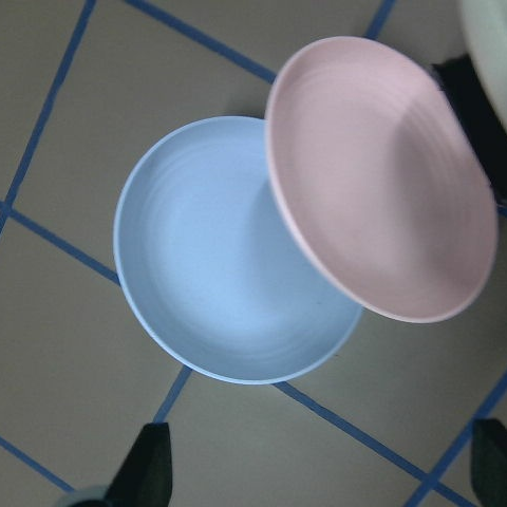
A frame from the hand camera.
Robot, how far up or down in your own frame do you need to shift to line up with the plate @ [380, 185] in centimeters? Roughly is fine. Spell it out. up nine centimetres
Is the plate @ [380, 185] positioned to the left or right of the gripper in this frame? right
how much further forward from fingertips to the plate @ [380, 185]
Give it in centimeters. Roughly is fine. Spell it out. twenty centimetres
